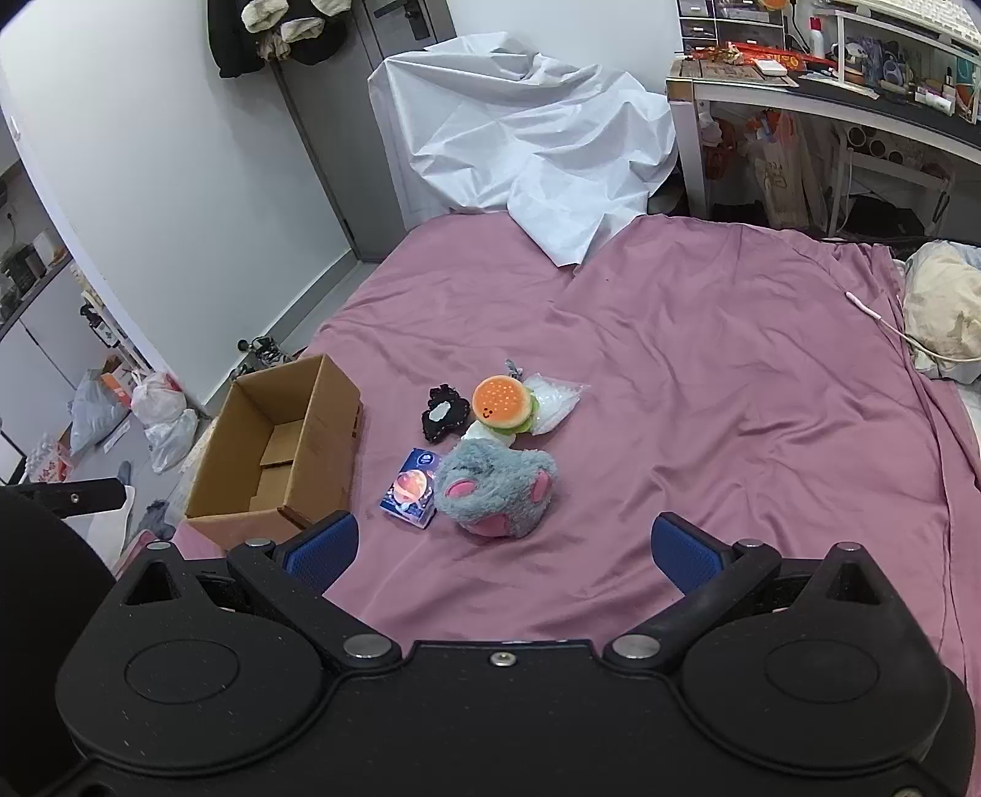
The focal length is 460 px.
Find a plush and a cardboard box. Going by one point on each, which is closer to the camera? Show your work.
Plush: pixel (495, 491), depth: about 35.0 cm
Cardboard box: pixel (277, 463), depth: about 52.5 cm
Comparison: 35.0 < 52.5
Closer to the camera: plush
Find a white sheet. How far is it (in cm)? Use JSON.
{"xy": [485, 122], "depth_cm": 83.9}
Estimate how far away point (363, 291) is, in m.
0.729
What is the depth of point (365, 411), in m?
0.547
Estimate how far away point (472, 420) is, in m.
0.486
